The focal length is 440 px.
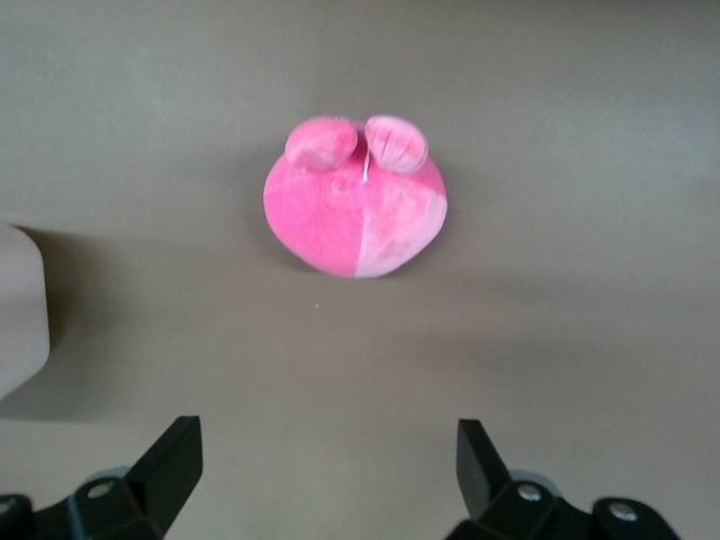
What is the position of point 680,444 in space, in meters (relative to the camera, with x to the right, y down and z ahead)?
(0.437, 0.239, 0.594)

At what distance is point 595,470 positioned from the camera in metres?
0.601

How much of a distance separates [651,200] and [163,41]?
0.595m

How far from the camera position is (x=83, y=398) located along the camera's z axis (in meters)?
0.570

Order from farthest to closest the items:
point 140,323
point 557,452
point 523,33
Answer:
point 557,452
point 140,323
point 523,33

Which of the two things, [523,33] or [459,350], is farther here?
[459,350]

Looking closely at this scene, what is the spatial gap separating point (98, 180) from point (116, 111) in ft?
0.270

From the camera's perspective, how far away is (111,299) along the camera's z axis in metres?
0.540

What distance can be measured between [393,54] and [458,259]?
0.810ft

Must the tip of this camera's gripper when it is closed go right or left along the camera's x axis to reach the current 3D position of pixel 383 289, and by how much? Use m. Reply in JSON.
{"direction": "right", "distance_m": 0.036}

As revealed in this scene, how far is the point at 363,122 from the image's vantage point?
0.497 m

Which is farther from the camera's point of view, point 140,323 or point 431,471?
point 431,471

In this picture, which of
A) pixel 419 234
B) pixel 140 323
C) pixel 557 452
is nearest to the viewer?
pixel 419 234

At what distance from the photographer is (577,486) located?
1.990 feet

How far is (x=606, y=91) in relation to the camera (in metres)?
0.493

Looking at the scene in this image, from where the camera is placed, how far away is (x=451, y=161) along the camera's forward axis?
20.02 inches

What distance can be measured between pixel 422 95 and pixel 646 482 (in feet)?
1.992

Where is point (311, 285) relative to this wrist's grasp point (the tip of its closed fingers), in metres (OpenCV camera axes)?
(-0.053, -0.043, 0.375)

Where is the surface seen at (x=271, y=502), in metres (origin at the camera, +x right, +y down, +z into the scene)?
(-0.128, 0.323, 0.606)

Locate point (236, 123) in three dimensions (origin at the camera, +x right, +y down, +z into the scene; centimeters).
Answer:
(-14.4, -17.0, 49.5)

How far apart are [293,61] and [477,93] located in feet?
0.691

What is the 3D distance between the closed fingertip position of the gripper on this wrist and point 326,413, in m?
0.434

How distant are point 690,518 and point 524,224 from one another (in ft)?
1.643

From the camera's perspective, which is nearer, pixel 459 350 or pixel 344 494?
pixel 459 350

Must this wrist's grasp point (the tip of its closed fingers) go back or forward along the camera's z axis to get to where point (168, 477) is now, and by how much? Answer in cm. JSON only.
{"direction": "back", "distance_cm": 4.0}

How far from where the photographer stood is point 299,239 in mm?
421

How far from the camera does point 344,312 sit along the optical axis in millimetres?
546
